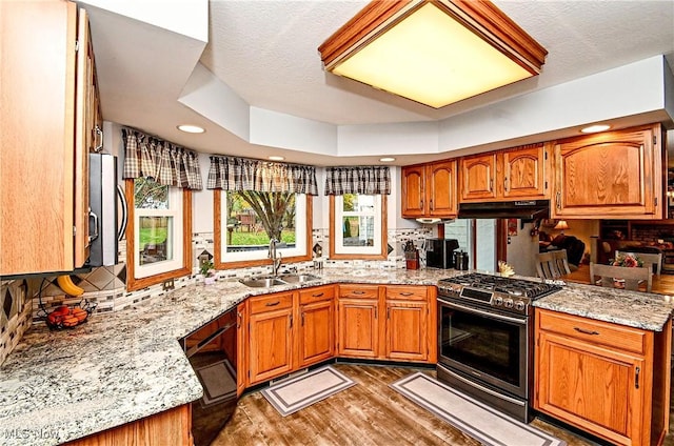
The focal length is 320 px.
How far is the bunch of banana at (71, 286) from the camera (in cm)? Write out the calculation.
Edge pixels: (58, 275), (79, 297)
Real size ≈ 17.9 cm
Size in the image = √((79 - 58)² + (297 - 275)²) = 30 px
Depth = focal length × real size / size in the image = 320 × 17.9 / 30 = 190.9 cm
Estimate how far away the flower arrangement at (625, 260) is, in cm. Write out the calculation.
Edge pixels: (611, 262), (643, 263)
Real size ≈ 30.1 cm
Size in the image = √((643 - 611)² + (263 - 262)²) = 32 px
Depth = focal length × real size / size in the image = 320 × 30.1 / 32 = 301.0 cm
